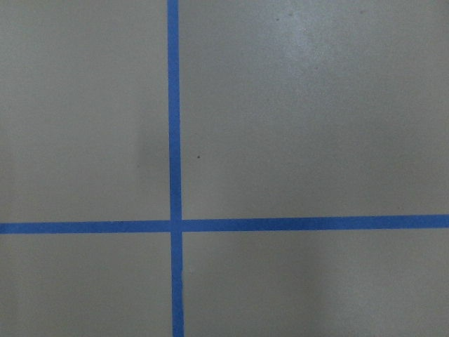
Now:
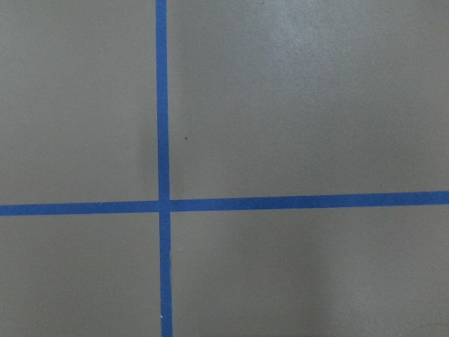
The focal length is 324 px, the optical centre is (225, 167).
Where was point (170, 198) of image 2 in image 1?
[182, 218]
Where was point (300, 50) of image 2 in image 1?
[316, 68]
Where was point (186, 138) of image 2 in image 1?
[198, 157]
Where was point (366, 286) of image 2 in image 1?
[383, 311]
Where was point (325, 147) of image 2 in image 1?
[342, 168]
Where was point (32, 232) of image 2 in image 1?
[42, 250]
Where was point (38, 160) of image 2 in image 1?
[47, 177]
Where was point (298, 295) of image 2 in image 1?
[313, 319]
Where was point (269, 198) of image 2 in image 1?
[283, 219]
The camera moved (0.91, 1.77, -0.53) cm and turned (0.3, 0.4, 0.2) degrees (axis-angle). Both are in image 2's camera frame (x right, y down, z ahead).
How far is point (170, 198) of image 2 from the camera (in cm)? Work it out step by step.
Same point in image 1: (182, 218)
Lens distortion: small
With the camera's turn undone = (182, 218) rotated by (-0.3, -0.4, -0.2) degrees = (180, 220)
Disparity in y = 220 − 198 = 22 px
Pixels from centre = 220 − 167 = 53 px
Depth = (focal length × move down − pixels from centre × move ahead) / disparity = (324 × 1.77 − 53 × (-0.53)) / 22 = (573.48 − (-28.09)) / 22 = 601.57 / 22 = 27.3 cm
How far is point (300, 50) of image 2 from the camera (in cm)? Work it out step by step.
Same point in image 1: (316, 68)
Lens distortion: small
With the camera's turn undone = (316, 68) rotated by (-0.3, -0.4, -0.2) degrees = (313, 70)
Disparity in y = 70 − 50 = 20 px
Pixels from centre = 70 − 167 = -97 px
Depth = (focal length × move down − pixels from centre × move ahead) / disparity = (324 × 1.77 − (-97) × (-0.53)) / 20 = (573.48 − 51.41) / 20 = 522.07 / 20 = 26.1 cm
